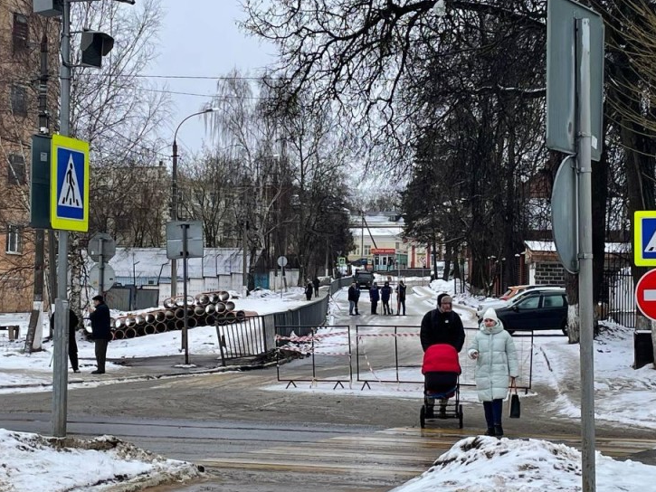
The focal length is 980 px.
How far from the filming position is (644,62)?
14.3m

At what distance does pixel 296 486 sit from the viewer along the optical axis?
30.3 feet

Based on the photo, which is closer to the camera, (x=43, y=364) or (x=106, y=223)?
(x=43, y=364)

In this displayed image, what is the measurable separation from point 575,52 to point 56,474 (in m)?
5.56

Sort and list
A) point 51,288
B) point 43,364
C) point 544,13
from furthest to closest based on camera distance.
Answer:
point 51,288 → point 43,364 → point 544,13

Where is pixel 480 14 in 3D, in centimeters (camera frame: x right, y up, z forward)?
(312, 474, 2005)

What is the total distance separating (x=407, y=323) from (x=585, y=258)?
4294 centimetres

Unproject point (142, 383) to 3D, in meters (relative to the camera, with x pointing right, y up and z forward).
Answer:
(-4.05, -3.00, 21.52)

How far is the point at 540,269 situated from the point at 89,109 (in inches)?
1560

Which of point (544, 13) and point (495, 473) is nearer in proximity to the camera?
point (495, 473)

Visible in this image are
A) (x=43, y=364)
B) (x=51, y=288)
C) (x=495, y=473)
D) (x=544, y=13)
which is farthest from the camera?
(x=51, y=288)

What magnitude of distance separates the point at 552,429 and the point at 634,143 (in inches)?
341

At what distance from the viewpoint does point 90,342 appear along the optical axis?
31.7m

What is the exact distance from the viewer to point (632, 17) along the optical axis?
18.0 m

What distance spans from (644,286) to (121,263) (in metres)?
53.5

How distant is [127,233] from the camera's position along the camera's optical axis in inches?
1799

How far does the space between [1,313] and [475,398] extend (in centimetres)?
4207

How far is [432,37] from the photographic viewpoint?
20.2 meters

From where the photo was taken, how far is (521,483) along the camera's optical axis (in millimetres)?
7173

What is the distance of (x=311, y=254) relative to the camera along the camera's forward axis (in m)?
77.2

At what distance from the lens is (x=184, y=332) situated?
26098 millimetres

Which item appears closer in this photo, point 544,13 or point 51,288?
point 544,13

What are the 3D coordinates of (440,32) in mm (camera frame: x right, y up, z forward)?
(2313, 4409, 20251)
